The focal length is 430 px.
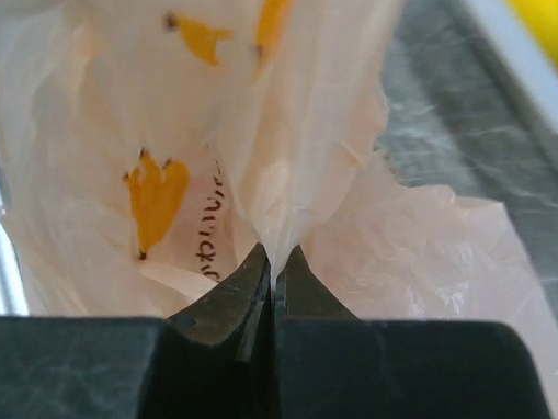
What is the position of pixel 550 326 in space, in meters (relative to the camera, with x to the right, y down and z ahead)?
(0.168, 0.072, 0.261)

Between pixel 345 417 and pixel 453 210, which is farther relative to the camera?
pixel 453 210

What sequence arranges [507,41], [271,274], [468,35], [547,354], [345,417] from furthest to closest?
1. [468,35]
2. [547,354]
3. [507,41]
4. [271,274]
5. [345,417]

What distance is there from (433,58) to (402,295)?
183 millimetres

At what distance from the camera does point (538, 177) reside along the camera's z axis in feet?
0.951

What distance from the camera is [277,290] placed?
0.312ft

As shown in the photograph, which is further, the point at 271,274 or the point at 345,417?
the point at 271,274

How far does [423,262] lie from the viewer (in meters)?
0.264

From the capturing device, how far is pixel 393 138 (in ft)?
1.030

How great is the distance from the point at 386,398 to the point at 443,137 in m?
0.306

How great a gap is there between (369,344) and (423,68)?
327 mm

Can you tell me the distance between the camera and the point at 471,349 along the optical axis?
32 millimetres

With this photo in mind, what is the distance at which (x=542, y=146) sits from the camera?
0.291 metres

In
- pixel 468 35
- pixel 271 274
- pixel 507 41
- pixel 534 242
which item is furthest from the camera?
pixel 468 35

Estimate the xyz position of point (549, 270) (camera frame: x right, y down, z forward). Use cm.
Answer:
(17.9, 4.0, 27.8)

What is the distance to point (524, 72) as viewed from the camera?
0.201 meters

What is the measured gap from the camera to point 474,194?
29.6 cm

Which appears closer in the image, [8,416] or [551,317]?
[8,416]

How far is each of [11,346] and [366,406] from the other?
0.027 meters

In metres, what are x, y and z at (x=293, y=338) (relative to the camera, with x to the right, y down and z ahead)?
(0.001, 0.010, 0.034)

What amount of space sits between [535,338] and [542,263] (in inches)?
2.02

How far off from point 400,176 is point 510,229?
0.080 m

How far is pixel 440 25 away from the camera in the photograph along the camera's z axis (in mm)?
324
